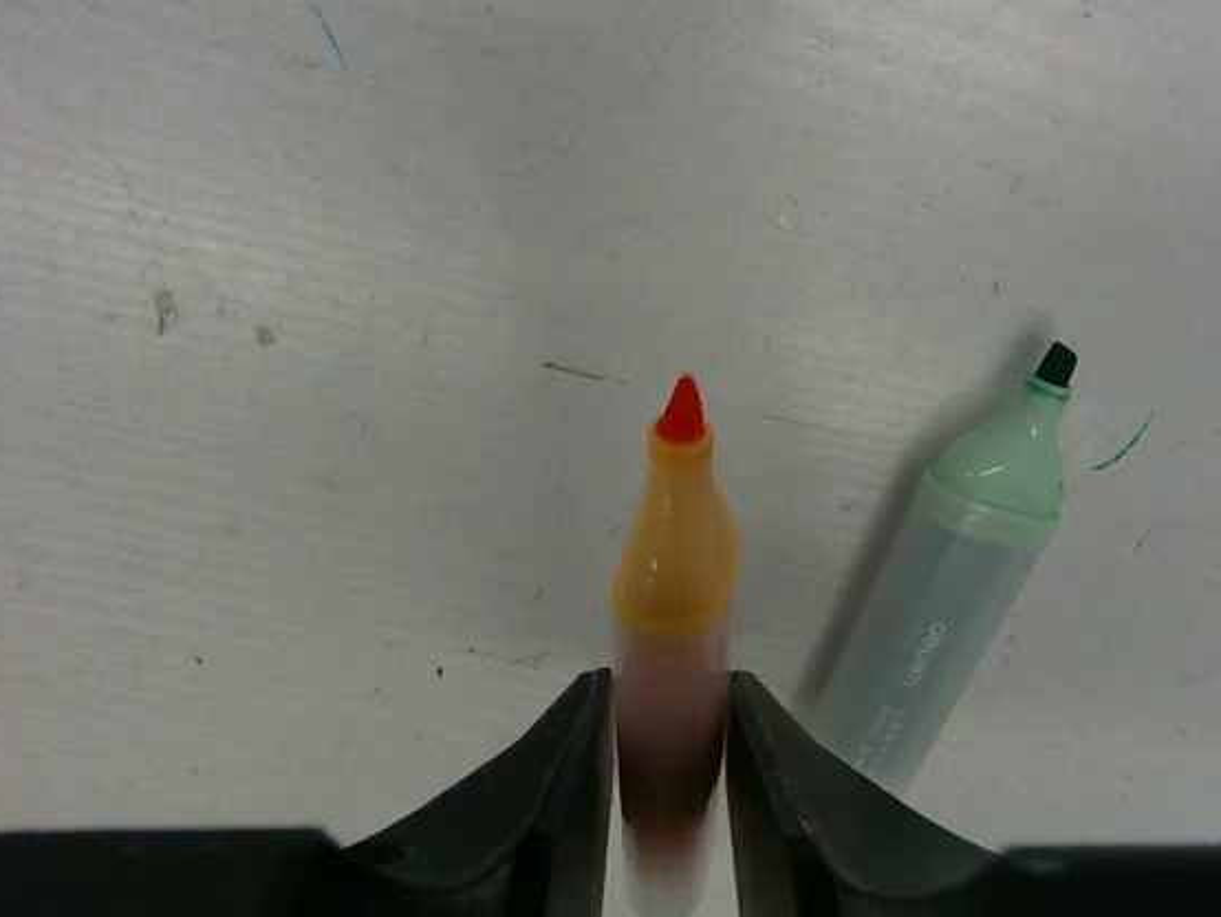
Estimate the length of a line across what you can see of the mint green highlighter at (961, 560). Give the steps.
Actual span ≈ 2.2 cm
Edges: (903, 527), (1018, 592)
Apparent span = √((1018 − 903)² + (592 − 527)²) = 132 px
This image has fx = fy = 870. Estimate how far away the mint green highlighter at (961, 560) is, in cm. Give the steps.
Distance = focal length × actual span ÷ apparent span = 870 × 2.2 ÷ 132 = 14.5 cm
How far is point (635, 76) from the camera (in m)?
0.116
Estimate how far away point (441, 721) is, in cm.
17.2
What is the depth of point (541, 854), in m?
0.075
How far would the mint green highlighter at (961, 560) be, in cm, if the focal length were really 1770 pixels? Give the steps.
Distance = focal length × actual span ÷ apparent span = 1770 × 2.2 ÷ 132 = 29.5 cm
